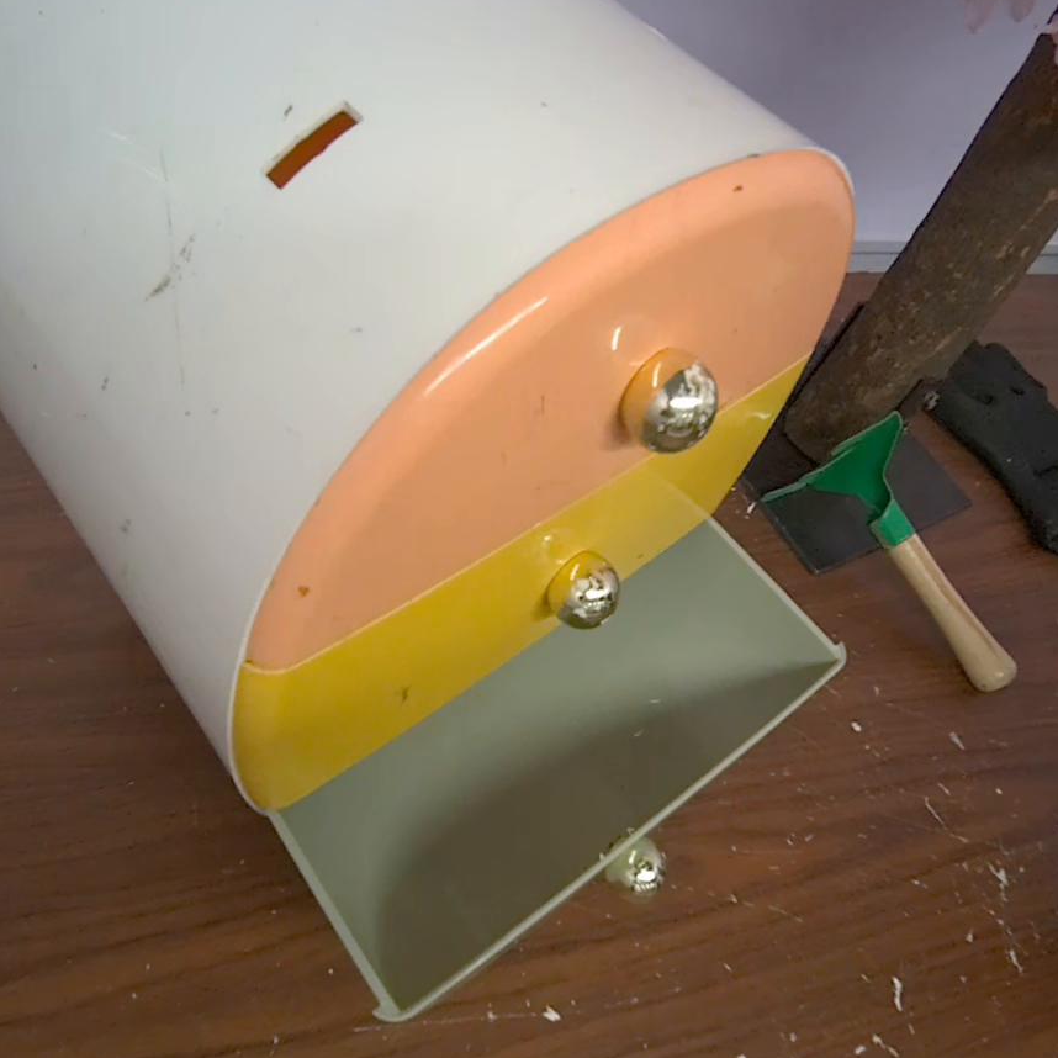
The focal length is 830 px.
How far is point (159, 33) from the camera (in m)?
0.19
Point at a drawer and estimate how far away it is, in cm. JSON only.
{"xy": [294, 255], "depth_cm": 16.9}
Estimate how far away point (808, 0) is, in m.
0.48
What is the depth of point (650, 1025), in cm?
33.9
